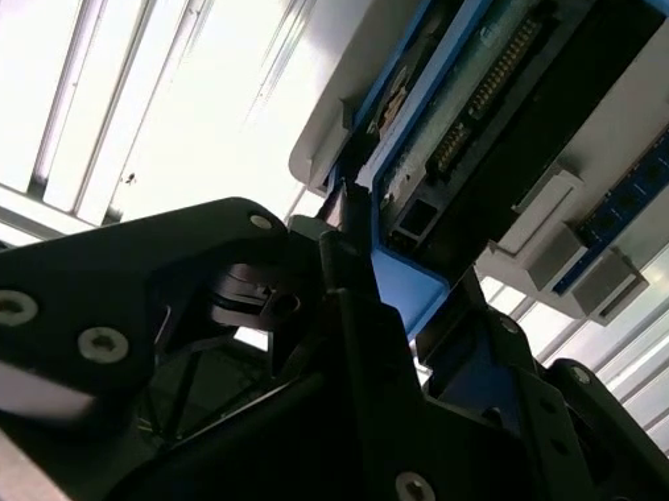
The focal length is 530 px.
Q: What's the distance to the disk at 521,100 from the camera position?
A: 0.105 meters
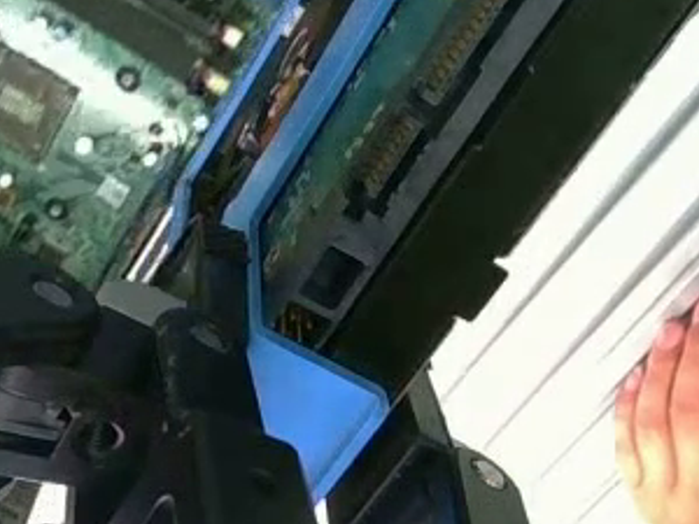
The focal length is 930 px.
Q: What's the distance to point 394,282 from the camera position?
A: 0.127 meters
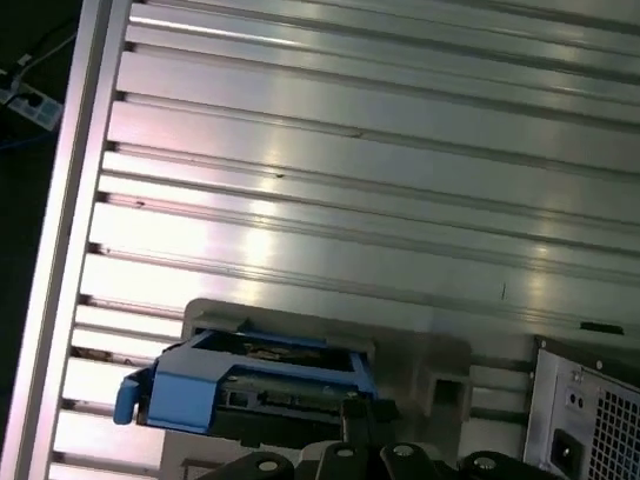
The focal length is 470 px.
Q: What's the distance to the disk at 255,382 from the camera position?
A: 0.213 meters
